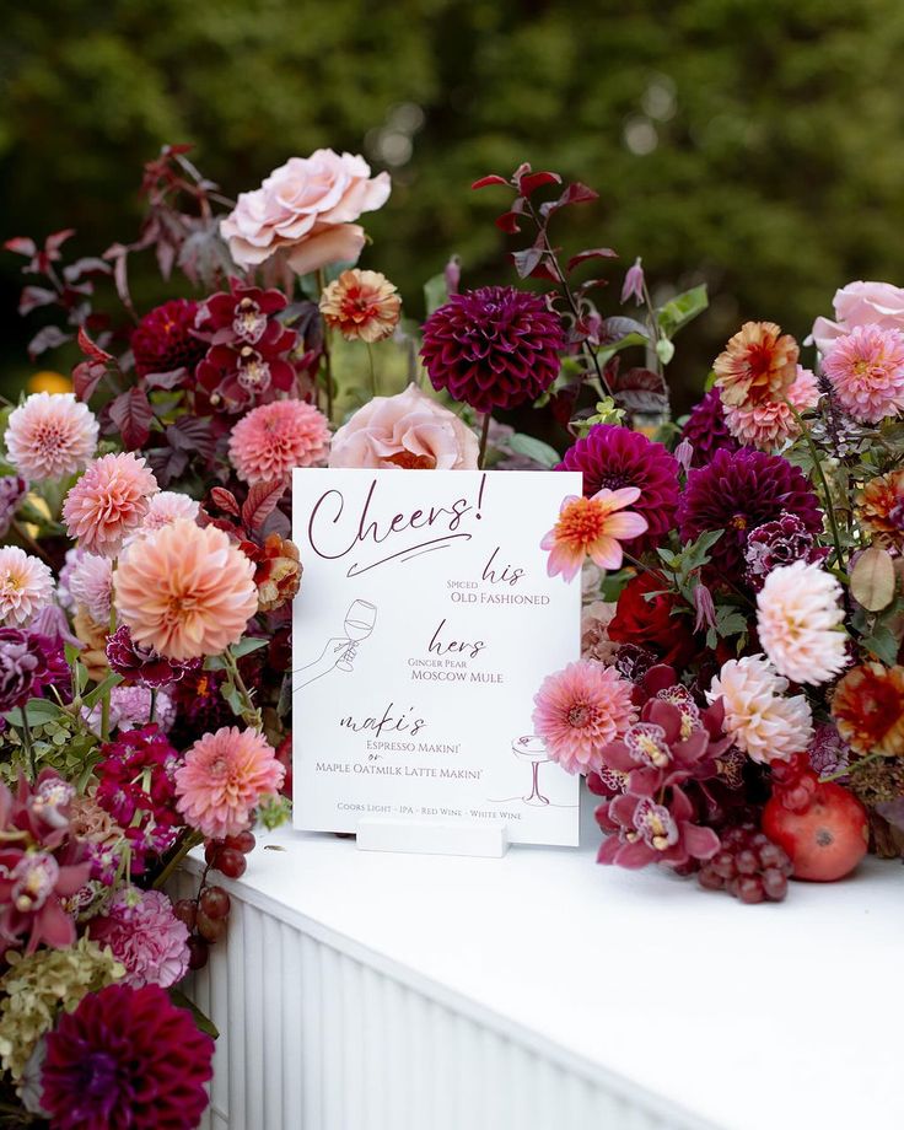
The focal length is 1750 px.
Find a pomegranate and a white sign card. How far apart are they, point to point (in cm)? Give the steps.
Pomegranate: pixel (816, 826), depth ~ 115.2 cm
White sign card: pixel (429, 649), depth ~ 123.6 cm
Difference across the image ~ 28.0 cm
Depth difference = 123.6 - 115.2 = 8.4 cm
Distance = sqrt(difference across the image**2 + depth difference**2) = sqrt(28.0**2 + 8.4**2) = 29.2 cm
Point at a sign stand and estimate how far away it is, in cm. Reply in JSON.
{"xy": [432, 837], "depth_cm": 122.7}
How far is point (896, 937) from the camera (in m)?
1.080
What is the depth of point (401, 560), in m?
1.239
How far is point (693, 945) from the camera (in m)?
1.075
